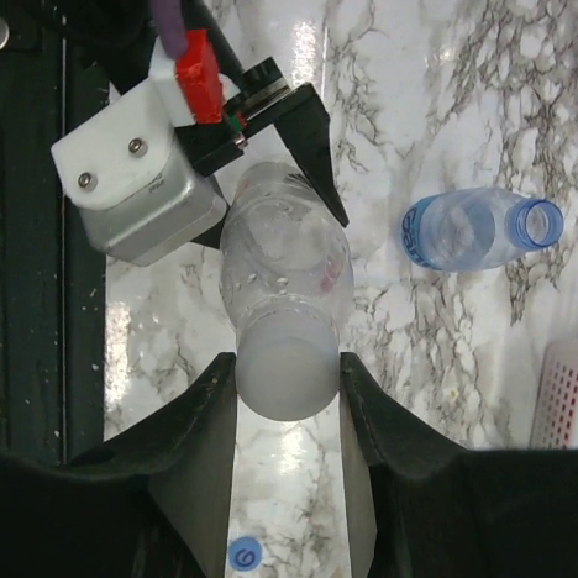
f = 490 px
### Would pulling the blue-labelled bottle seen at [483, 227] toward the plain bottle seen at [285, 271] mean dragging it to the right in the image?
no

### If a finger tracing straight across the picture must touch the blue-labelled bottle seen at [483, 227] before the plain bottle seen at [285, 271], does it start from the left or right?
right

